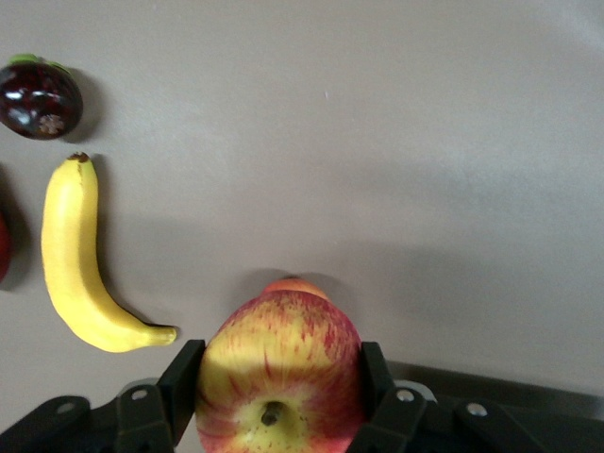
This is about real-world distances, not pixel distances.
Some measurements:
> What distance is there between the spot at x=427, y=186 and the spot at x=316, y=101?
129 mm.
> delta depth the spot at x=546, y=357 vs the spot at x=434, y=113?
52 mm.
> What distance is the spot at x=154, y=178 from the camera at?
335 mm.
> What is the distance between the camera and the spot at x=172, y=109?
323 mm.
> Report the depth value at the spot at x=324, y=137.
329 mm.
